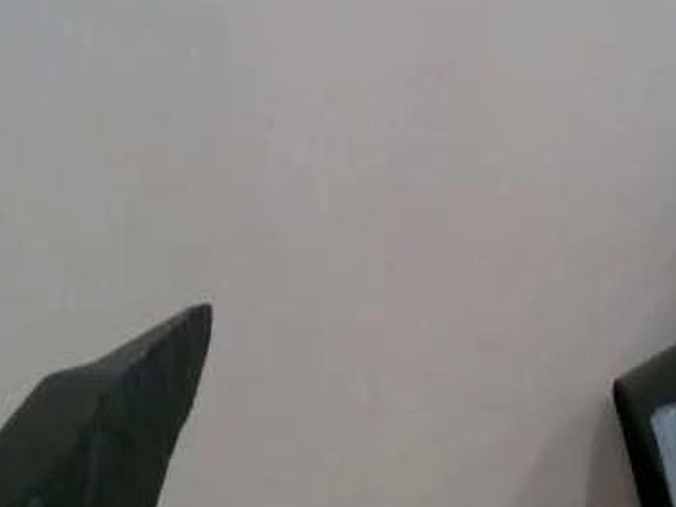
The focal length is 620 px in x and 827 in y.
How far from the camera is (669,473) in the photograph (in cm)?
29.0

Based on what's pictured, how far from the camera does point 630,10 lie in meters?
0.352

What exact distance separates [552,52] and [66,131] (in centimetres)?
27.5

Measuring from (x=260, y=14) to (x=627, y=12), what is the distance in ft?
0.684

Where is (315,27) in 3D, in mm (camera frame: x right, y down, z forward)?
(-11, -93, 360)

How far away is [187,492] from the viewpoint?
38.0cm

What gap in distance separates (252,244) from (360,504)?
13.4 cm

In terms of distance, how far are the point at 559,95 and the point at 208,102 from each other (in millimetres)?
200

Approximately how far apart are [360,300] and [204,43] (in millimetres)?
137

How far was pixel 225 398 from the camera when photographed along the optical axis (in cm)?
37.6

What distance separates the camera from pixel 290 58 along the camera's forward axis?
0.361 metres

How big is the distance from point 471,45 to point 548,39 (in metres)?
0.045

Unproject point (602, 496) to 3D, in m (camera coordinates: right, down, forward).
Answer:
(0.169, 0.116, 0.374)

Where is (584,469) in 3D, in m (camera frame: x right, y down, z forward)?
(0.156, 0.102, 0.372)

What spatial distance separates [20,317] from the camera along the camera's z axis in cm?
37.7

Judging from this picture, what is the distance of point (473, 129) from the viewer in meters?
0.360

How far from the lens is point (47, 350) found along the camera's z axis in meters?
0.378

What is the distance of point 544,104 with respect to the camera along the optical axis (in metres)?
0.358
